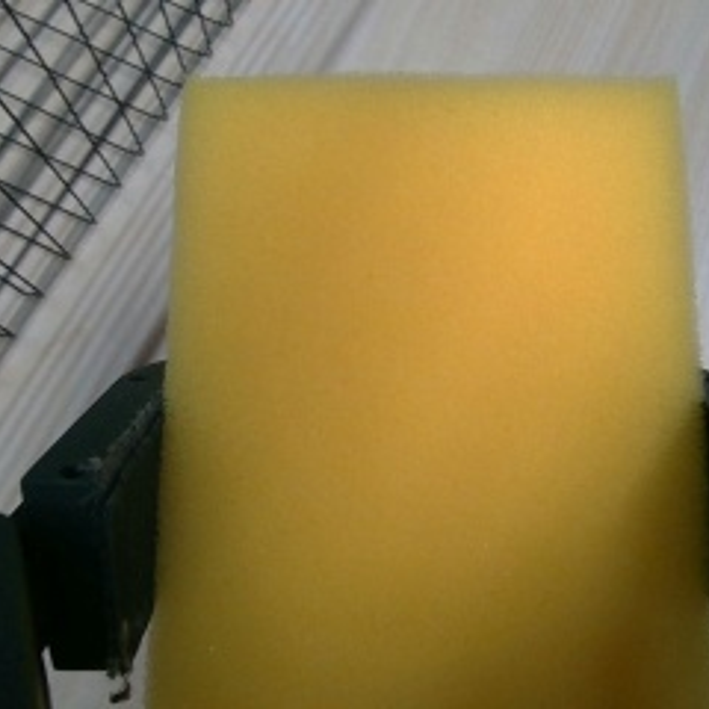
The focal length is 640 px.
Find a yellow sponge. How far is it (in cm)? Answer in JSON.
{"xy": [429, 400], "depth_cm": 7.7}
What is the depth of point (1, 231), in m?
0.190
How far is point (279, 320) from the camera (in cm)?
7.9
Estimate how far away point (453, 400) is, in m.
0.077
